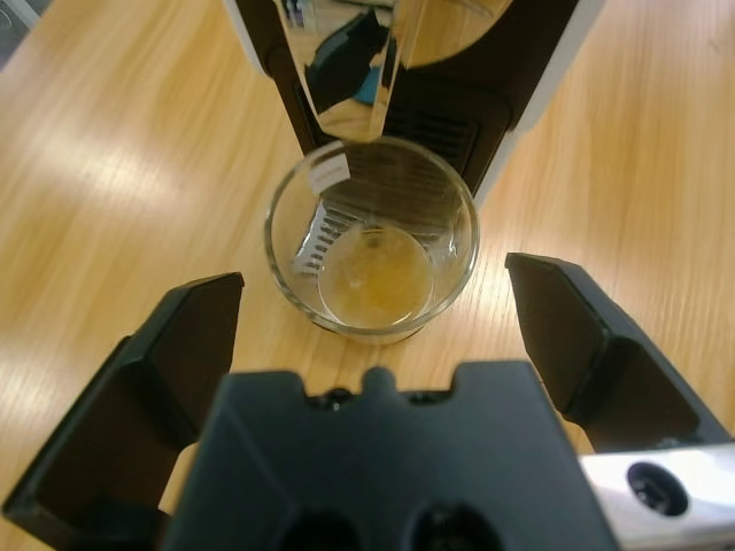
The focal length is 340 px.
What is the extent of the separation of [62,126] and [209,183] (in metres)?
0.136

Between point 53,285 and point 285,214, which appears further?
point 53,285

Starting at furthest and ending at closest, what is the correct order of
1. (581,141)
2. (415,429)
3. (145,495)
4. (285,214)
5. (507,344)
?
(581,141)
(507,344)
(285,214)
(145,495)
(415,429)

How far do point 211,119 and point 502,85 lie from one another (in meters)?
0.233

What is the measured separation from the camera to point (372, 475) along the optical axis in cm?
4.4

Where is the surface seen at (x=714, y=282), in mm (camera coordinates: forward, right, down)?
(215, 219, -10)

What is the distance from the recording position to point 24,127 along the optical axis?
0.849ft

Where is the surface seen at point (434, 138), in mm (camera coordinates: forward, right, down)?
(129, 23, -61)

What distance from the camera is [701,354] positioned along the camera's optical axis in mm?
205

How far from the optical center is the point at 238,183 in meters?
0.242

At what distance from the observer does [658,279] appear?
0.217 m

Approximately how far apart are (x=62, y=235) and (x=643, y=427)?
32.8 centimetres

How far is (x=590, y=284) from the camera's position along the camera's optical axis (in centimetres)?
8.6

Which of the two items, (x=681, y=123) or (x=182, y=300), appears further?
(x=681, y=123)

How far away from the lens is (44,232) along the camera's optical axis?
0.776 feet

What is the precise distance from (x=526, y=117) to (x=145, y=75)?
0.994 feet

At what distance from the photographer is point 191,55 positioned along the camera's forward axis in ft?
0.885

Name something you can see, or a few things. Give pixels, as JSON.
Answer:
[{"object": "coffee", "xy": [376, 273]}, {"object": "glass", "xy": [369, 238]}]
